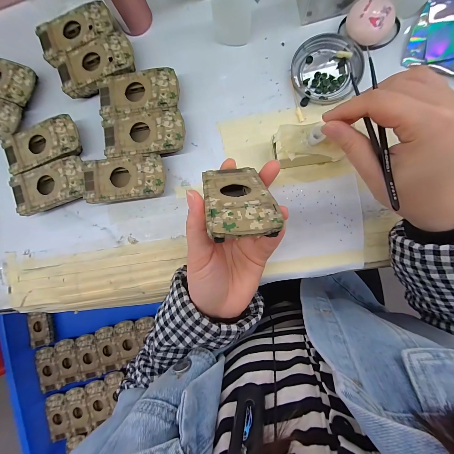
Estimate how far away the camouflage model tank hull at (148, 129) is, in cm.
26.6
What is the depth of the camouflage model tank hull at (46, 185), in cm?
27.7
